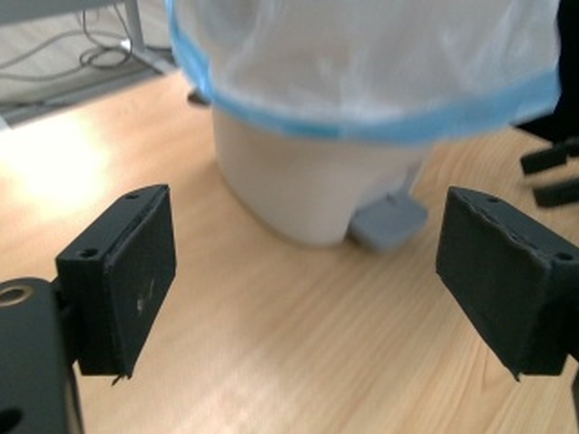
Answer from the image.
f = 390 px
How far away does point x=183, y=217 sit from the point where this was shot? Depth: 34.8 centimetres.
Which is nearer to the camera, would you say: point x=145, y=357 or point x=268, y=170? That would be point x=145, y=357.
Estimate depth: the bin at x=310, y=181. 28.6 centimetres.
